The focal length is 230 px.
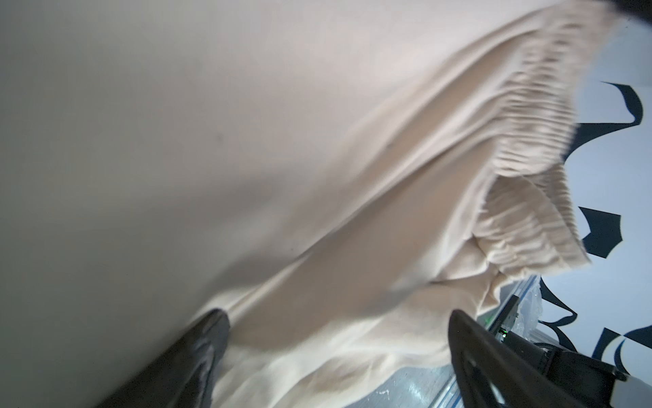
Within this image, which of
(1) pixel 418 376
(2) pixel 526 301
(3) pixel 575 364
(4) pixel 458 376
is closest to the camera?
(4) pixel 458 376

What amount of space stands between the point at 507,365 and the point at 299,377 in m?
0.10

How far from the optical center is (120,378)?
0.08m

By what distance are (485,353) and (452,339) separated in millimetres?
21

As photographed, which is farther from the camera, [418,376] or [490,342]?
[418,376]

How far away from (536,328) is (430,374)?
59.7cm

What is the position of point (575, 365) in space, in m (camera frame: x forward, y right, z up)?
(0.308, 0.329, -0.216)

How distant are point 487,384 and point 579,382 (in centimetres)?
38.1

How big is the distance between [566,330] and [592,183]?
14.46 inches

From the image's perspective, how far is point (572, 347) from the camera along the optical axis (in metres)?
0.57

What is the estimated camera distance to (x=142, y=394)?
0.06 m

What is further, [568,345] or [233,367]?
[568,345]

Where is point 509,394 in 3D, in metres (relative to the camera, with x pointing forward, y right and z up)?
(0.063, 0.049, -0.052)

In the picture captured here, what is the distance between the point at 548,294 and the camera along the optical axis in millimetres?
584

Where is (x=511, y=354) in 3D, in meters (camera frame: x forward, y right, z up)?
(0.069, 0.054, -0.045)

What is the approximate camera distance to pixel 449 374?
0.31 metres

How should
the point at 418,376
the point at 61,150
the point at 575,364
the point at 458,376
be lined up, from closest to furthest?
the point at 61,150, the point at 458,376, the point at 418,376, the point at 575,364

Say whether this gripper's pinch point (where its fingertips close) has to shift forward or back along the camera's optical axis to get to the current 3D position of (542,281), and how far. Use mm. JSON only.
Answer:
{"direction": "forward", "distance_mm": 492}

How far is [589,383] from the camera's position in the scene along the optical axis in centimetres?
28.8

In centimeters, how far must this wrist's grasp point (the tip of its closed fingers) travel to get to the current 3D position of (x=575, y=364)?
42.7

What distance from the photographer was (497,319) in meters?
0.40

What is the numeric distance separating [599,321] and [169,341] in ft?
2.74

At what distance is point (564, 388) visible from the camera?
30.1 cm

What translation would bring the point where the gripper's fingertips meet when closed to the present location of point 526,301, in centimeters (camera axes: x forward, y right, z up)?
(41.3, 43.3, -16.8)

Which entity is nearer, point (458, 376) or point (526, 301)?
point (458, 376)

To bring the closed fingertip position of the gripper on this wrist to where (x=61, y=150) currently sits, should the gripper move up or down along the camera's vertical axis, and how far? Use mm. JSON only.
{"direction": "up", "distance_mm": 61}

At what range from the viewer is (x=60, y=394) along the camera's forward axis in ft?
0.23
